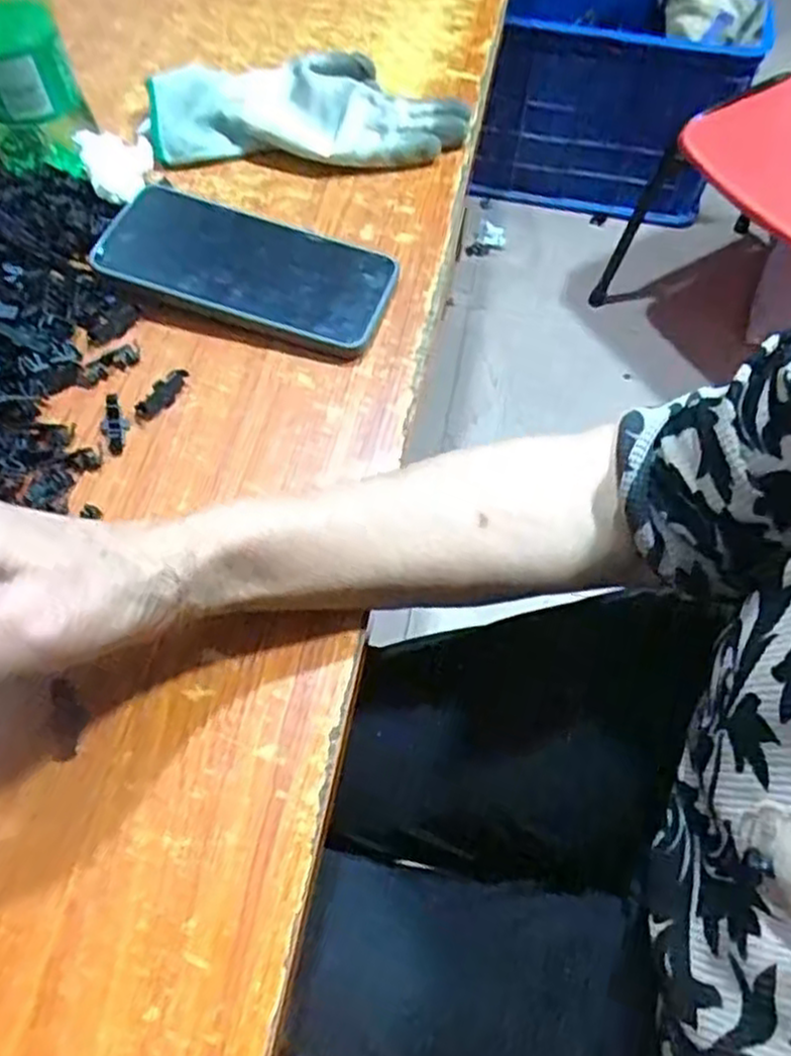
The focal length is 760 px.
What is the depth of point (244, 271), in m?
0.428
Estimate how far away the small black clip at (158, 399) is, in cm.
39.7
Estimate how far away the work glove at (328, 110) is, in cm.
50.2
